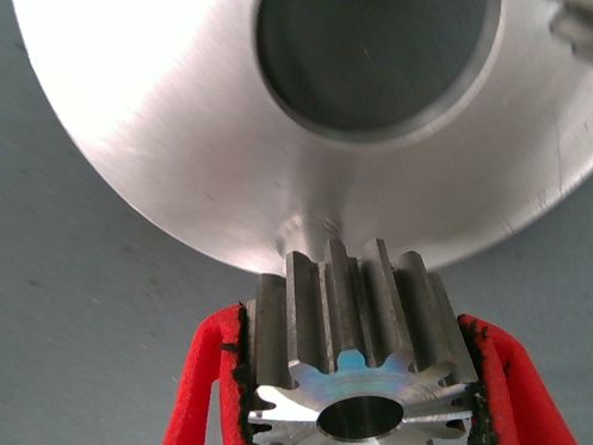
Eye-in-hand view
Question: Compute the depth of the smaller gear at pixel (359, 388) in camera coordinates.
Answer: Somewhere near 8cm.

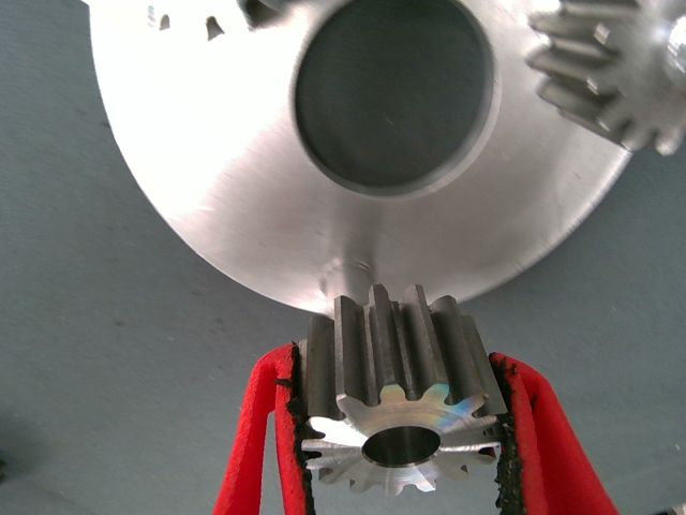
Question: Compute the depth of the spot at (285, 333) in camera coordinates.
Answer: Somewhere near 15cm.

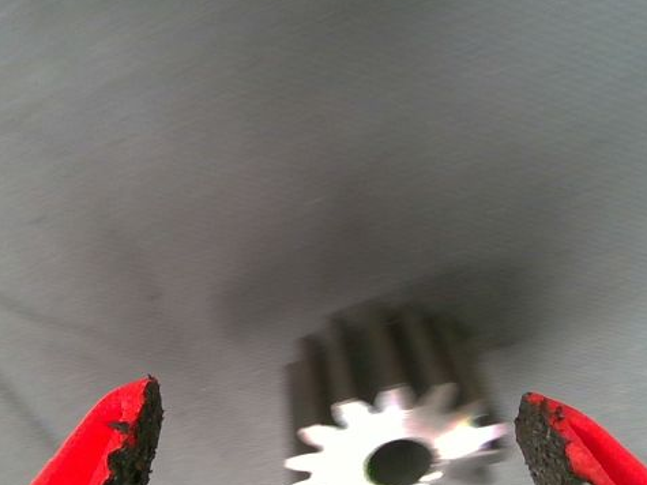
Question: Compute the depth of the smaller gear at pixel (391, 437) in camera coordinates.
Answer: Somewhere near 9cm.

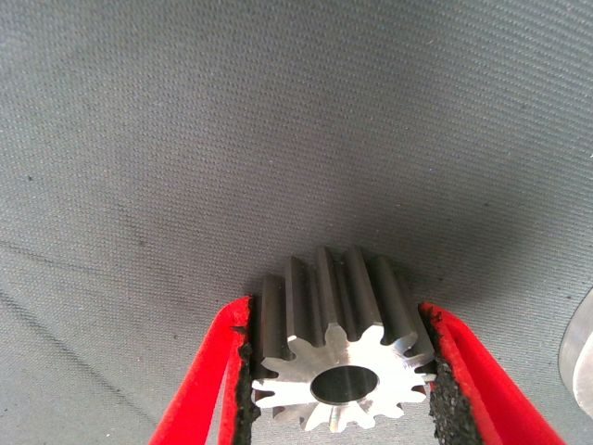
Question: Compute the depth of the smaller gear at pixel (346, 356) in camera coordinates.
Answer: Somewhere near 7cm.

